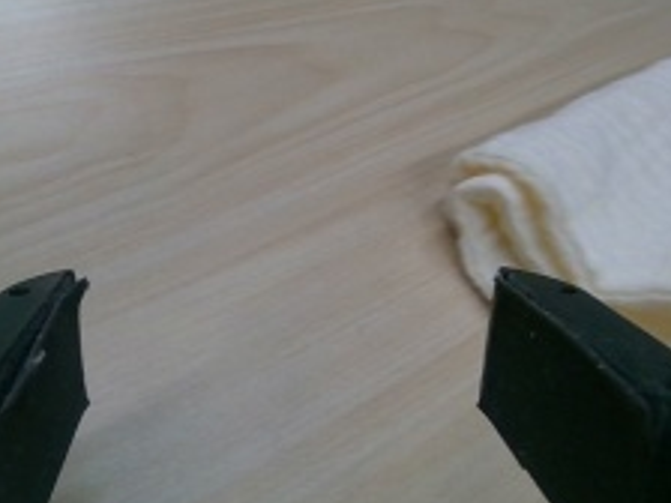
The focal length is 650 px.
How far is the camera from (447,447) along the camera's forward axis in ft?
0.516

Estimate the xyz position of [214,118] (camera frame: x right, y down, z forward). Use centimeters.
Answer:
(-3.6, -4.0, 19.2)

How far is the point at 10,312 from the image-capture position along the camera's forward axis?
7.9 cm

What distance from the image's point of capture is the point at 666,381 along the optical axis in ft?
0.247

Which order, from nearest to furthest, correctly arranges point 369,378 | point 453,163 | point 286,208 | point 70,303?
1. point 70,303
2. point 369,378
3. point 286,208
4. point 453,163

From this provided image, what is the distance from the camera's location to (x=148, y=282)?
15.2 cm

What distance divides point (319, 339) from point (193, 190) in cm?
5.3

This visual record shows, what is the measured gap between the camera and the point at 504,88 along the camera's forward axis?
25.5 cm

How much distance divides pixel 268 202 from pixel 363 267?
32 millimetres

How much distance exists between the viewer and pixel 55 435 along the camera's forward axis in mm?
80

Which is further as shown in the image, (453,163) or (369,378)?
(453,163)

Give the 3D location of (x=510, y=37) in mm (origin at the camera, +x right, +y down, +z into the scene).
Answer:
(68, -86, 279)

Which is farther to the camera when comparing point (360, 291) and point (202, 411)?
point (360, 291)

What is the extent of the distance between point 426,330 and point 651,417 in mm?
103

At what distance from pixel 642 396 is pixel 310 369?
9.1 cm

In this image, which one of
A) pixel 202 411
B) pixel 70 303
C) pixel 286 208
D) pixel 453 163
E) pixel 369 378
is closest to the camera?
pixel 70 303

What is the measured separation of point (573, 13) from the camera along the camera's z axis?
1.012 feet

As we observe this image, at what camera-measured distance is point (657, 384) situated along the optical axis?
0.074m

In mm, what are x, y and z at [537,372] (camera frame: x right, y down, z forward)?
(27, 16, 93)

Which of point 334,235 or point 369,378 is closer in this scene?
point 369,378

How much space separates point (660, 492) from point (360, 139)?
0.151 metres

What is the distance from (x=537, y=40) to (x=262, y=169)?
15.3 cm

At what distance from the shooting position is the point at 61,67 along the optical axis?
182mm
